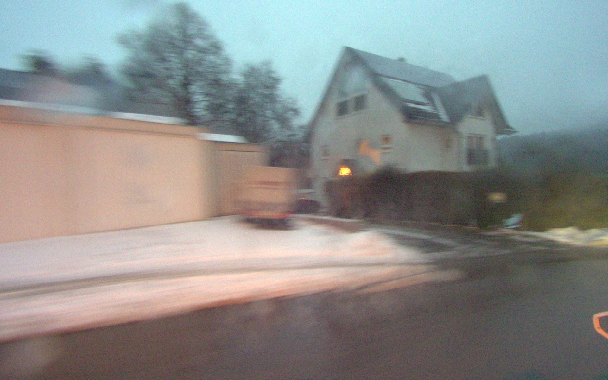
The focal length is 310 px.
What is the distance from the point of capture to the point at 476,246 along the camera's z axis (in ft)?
25.4

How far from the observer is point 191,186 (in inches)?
322

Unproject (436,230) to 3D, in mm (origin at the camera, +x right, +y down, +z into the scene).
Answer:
(3972, 1125, 9478)

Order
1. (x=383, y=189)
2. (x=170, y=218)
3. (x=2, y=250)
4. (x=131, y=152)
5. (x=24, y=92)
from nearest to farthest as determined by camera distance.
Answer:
1. (x=2, y=250)
2. (x=24, y=92)
3. (x=131, y=152)
4. (x=170, y=218)
5. (x=383, y=189)

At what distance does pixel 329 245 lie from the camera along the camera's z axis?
6.78 meters

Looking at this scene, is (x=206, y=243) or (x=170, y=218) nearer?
(x=206, y=243)

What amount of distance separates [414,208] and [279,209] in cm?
637

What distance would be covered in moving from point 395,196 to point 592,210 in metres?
7.84

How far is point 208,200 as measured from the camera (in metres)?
9.52

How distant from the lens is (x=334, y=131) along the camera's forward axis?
78.1ft

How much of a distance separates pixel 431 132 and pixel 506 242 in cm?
1234

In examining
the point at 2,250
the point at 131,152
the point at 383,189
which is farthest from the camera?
the point at 383,189

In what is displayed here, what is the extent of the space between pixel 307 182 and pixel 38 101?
25.2m

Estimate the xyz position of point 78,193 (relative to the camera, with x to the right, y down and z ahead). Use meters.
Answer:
(-4.67, 0.03, 6.39)

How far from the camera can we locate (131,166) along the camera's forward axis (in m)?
7.10

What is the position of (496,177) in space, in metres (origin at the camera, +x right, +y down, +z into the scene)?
(6.21, -0.48, 10.17)

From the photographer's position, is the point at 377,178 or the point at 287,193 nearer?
the point at 287,193

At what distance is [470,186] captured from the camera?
10469 mm

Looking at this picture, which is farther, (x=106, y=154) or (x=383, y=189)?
(x=383, y=189)

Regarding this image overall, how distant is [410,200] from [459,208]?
185 centimetres

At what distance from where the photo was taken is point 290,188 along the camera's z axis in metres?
8.03

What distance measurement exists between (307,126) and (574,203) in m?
18.3

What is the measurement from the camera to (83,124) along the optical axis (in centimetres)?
643
